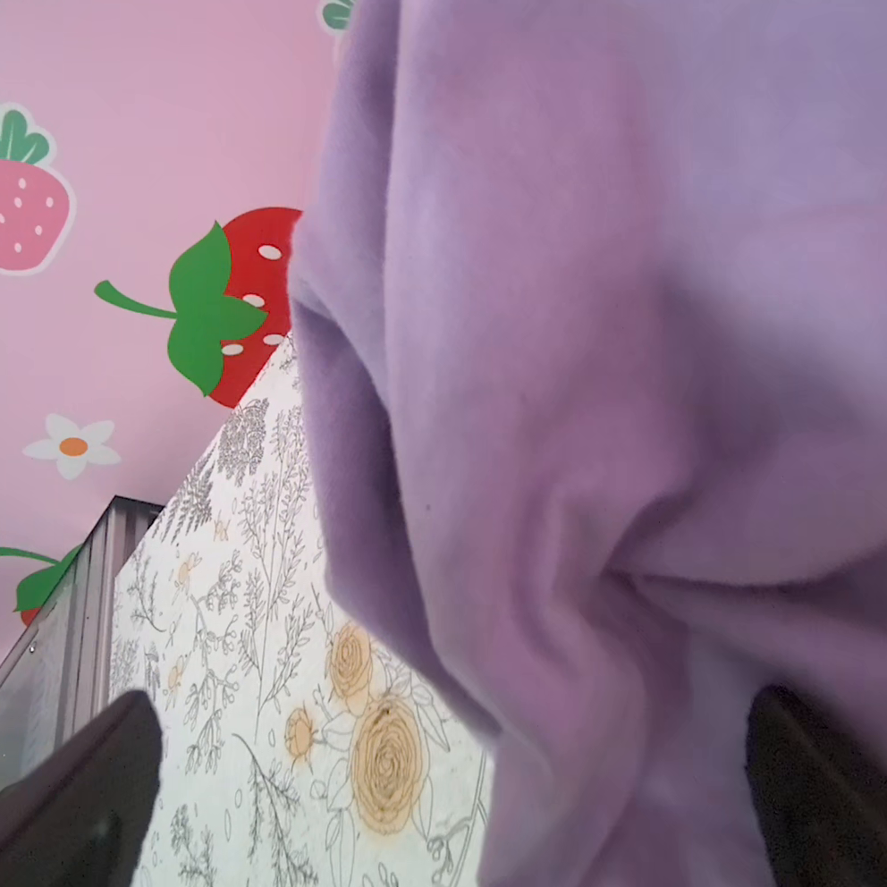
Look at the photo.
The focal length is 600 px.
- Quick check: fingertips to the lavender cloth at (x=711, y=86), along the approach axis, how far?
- 2.7 centimeters
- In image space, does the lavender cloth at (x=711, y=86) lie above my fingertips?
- yes
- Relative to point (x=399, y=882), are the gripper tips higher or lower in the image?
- higher
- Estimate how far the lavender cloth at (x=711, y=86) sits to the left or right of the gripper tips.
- right: 3.6 centimeters
